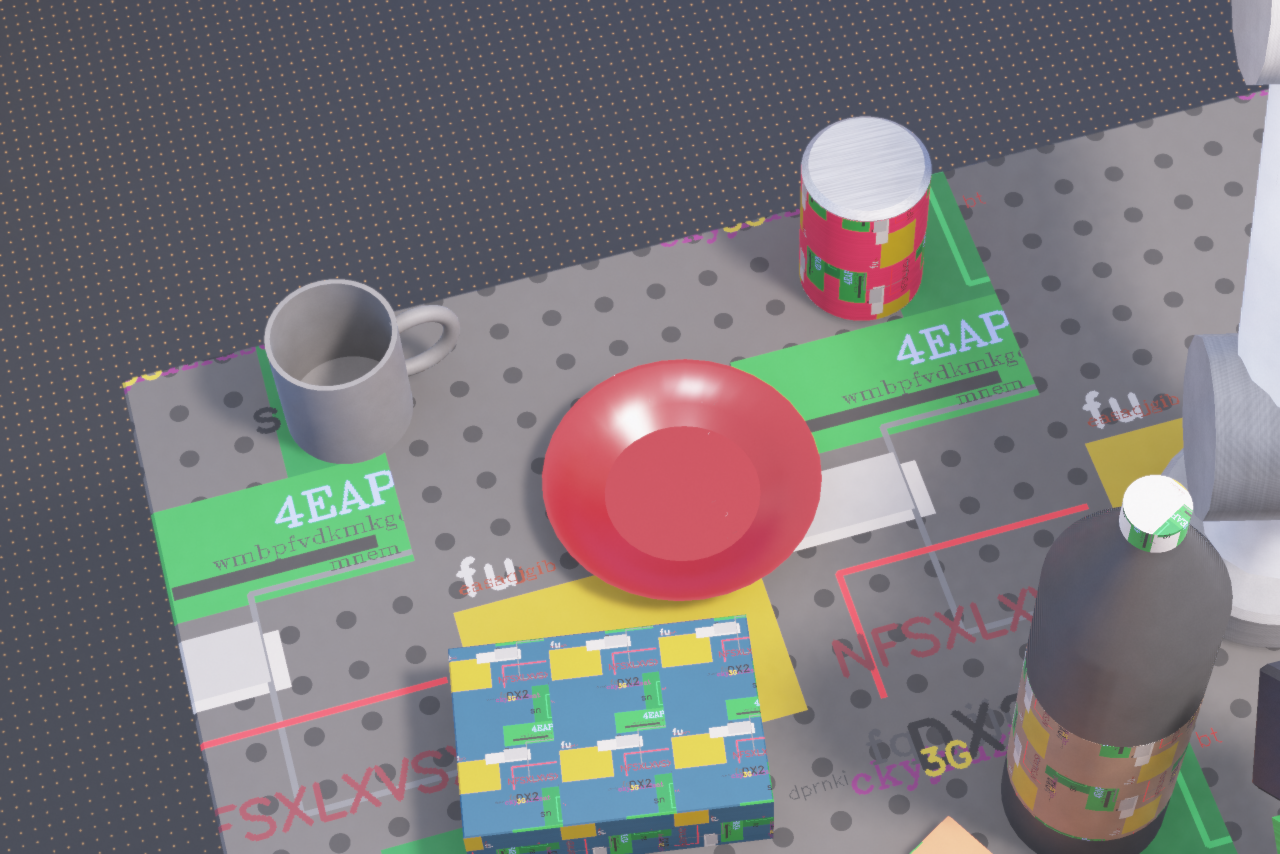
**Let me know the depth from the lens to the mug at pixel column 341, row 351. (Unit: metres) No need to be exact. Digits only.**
1.6

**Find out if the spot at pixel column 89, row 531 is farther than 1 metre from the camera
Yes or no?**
yes

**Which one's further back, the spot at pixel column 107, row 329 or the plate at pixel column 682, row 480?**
spot at pixel column 107, row 329

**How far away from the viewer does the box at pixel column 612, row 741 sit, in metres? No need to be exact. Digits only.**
1.4

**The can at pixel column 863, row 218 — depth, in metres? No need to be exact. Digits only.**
1.5

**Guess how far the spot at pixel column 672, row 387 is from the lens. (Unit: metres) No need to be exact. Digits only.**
1.6

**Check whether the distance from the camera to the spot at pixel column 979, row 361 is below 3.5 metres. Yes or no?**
yes

